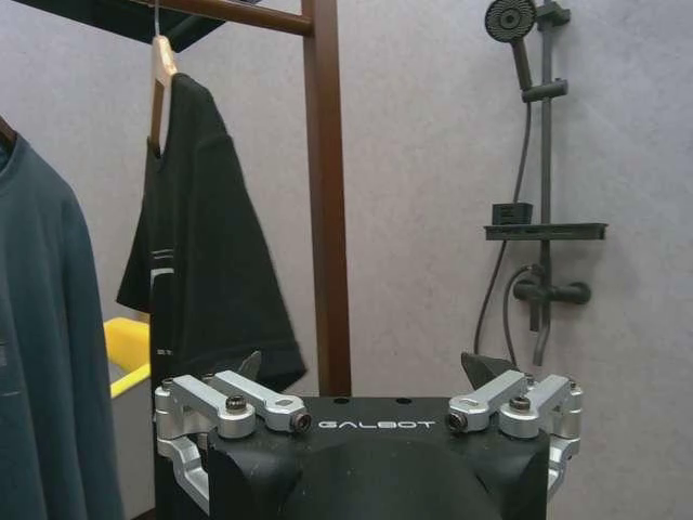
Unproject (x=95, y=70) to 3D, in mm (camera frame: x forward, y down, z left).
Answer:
(2163, -984, 1265)

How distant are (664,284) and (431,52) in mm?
939

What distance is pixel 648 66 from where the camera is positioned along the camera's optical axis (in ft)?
3.296

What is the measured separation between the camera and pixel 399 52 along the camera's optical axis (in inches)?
56.46

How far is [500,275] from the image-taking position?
4.109 ft

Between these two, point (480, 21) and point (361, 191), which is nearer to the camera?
point (480, 21)

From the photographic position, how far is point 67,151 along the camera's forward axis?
2083 mm

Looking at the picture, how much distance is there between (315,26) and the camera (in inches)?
20.79

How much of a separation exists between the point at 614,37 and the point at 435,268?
0.767 metres

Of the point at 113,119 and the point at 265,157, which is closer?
the point at 265,157

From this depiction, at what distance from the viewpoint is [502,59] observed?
121.0 centimetres

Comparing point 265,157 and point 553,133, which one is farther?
point 265,157

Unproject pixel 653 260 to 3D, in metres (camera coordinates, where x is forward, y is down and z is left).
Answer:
(1.025, -0.005, -0.757)

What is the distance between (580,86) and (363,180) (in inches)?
28.98

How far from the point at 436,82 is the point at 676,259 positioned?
826 mm

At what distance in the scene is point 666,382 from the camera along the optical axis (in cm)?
102.5

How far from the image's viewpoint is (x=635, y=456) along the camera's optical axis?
1.077 metres

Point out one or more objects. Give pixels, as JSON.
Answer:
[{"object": "garment", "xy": [206, 261]}]
